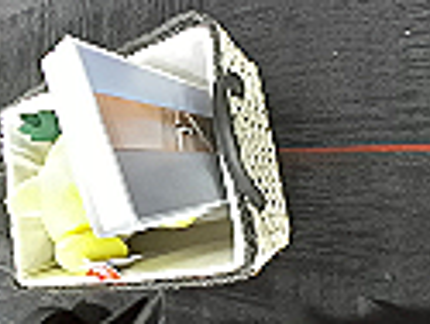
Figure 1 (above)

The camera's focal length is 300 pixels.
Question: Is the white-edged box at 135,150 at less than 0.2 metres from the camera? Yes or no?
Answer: No.

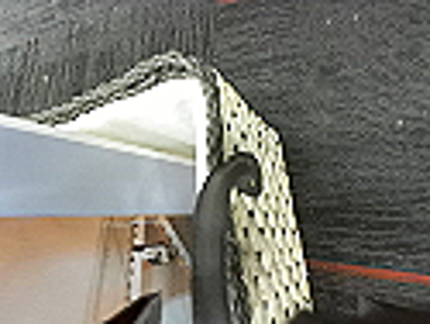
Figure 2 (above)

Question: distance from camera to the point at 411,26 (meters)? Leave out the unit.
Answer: 0.294

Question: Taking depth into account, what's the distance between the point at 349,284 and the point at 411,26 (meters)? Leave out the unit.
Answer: 0.252

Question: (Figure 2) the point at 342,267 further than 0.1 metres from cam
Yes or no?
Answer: Yes.

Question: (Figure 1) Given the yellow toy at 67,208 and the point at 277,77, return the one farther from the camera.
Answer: point at 277,77

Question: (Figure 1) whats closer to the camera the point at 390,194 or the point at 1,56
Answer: point at 390,194

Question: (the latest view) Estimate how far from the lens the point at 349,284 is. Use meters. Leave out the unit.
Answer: 0.271

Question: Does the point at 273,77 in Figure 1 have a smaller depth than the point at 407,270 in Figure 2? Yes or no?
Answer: No.

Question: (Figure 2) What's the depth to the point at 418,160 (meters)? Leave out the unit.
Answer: 0.268

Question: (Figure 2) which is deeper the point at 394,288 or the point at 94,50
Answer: point at 94,50

